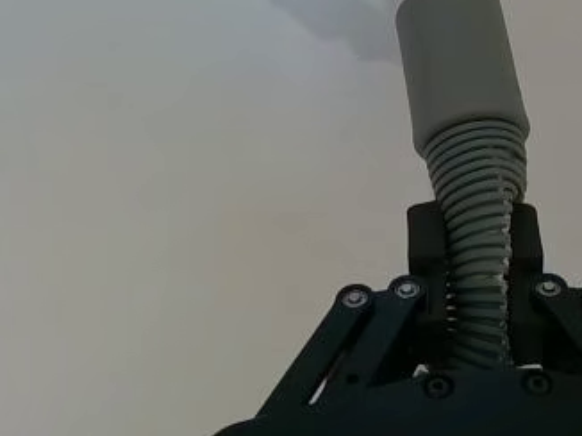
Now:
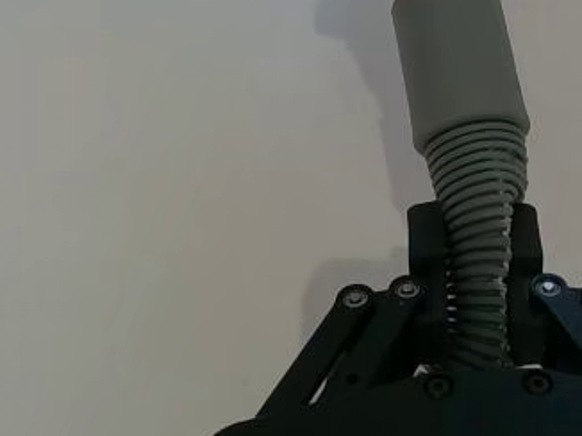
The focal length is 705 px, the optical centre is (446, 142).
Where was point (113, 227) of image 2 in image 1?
[132, 313]
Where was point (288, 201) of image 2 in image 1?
[278, 262]
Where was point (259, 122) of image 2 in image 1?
[245, 202]
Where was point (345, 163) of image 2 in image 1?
[324, 221]
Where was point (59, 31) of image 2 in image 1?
[67, 164]
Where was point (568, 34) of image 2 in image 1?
[518, 66]
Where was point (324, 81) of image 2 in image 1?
[296, 156]
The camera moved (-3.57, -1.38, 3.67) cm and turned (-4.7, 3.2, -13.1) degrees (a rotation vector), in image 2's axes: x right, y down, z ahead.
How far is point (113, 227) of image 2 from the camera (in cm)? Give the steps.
Match in image 1: (132, 313)
Lens distortion: small
Corrected for the turn = (132, 313) rotated by (4.7, -3.2, 13.1) degrees = (63, 176)
Disparity in y = 176 - 227 = -51 px
Pixels from centre = 176 - 142 = 34 px
Depth = (focal length × move down - pixels from centre × move ahead) / disparity = (705 × (-1.38) - 34 × 3.67) / (-51) = (-972.9 - 124.78) / (-51) = -1097.68 / (-51) = 21.5 cm
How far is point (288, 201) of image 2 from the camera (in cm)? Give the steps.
Match in image 1: (278, 262)
Lens distortion: small
Corrected for the turn = (278, 262) rotated by (4.7, -3.2, 13.1) degrees = (221, 159)
Disparity in x = 221 - 288 = -67 px
Pixels from centre = 221 - 446 = -225 px
Depth = (focal length × move right - pixels from centre × move ahead) / disparity = (705 × (-3.57) - (-225) × 3.67) / (-67) = (-2516.85 - (-825.75)) / (-67) = -1691.1 / (-67) = 25.2 cm
